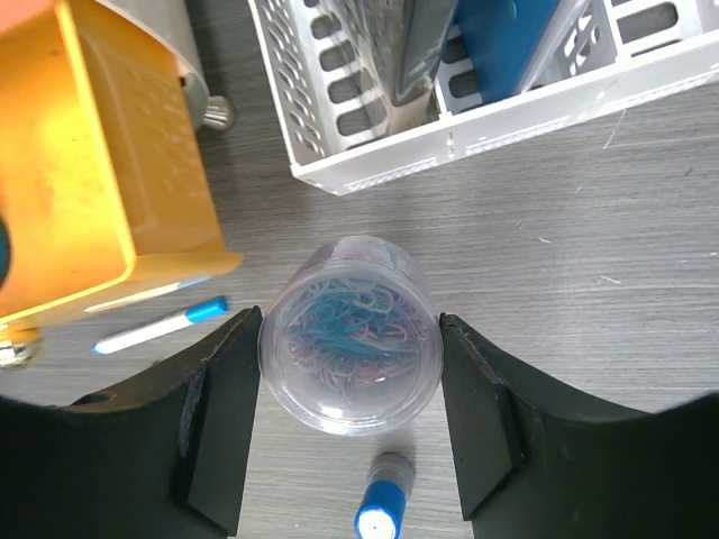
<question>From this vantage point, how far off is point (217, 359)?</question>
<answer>9.9 cm</answer>
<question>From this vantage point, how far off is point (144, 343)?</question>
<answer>35.6 cm</answer>
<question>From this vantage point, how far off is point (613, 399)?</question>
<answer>28.4 cm</answer>
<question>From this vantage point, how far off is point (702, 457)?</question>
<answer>4.1 cm</answer>
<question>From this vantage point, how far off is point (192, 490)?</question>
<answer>8.5 cm</answer>
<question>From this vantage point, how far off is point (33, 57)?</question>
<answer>24.4 cm</answer>
